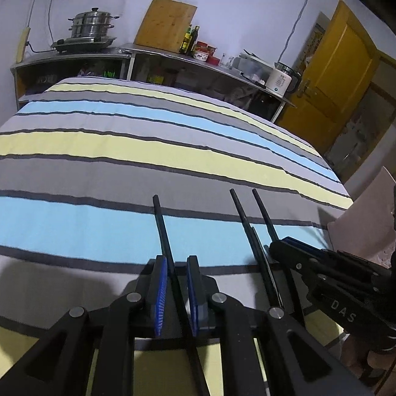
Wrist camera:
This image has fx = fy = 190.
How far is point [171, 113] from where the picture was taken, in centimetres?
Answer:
27.6 cm
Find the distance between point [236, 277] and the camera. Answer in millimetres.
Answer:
135 mm
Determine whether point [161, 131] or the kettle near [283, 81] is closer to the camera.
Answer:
Point [161, 131]
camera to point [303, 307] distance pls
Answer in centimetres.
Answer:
13.6 cm
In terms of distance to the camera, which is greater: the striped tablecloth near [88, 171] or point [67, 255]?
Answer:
The striped tablecloth near [88, 171]
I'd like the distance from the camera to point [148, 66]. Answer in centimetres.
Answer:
101.0 cm
